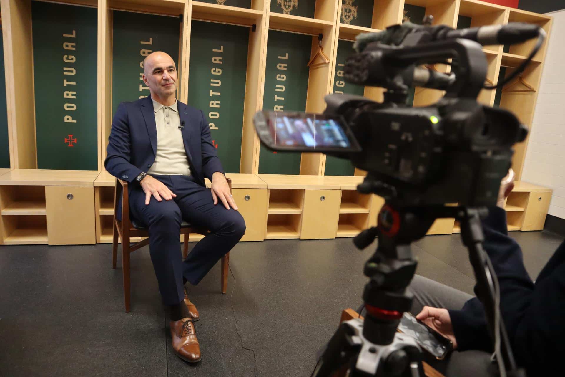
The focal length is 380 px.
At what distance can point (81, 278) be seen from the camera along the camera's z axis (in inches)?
89.3

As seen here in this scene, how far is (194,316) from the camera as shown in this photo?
193 cm

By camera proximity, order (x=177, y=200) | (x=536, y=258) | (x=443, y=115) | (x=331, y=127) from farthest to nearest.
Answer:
1. (x=536, y=258)
2. (x=177, y=200)
3. (x=331, y=127)
4. (x=443, y=115)

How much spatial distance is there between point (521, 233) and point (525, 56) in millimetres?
1885

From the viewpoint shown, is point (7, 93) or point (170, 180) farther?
point (7, 93)

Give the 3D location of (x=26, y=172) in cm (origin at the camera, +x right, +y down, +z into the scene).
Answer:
(-187, -12, 280)

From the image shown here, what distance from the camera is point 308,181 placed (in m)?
3.25

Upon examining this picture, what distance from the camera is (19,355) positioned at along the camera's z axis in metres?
1.57

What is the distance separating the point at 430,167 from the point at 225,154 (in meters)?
3.26

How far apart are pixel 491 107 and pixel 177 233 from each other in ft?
5.07

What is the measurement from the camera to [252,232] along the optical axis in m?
3.07

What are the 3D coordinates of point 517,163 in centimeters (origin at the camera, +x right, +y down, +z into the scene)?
(264, -28, 430)

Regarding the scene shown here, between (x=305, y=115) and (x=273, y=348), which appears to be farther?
(x=273, y=348)

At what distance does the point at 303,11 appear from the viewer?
363 cm

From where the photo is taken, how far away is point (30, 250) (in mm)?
2598

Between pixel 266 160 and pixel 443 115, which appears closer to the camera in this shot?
pixel 443 115

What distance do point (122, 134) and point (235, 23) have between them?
1.82 metres

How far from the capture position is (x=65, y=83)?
317 cm

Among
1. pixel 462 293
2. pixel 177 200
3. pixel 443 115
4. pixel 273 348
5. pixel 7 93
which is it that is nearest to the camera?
pixel 443 115

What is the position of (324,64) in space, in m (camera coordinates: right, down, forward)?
(0.37, -1.10, 3.43)

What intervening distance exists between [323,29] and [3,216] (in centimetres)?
292

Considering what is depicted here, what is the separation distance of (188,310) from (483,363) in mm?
1278

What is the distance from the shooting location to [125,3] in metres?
3.09
